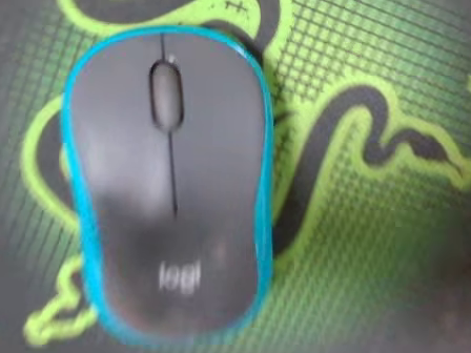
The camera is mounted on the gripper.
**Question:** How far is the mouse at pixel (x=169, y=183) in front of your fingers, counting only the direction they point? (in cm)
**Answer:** 4.2 cm.

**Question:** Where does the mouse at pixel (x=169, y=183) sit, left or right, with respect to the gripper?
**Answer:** Left.

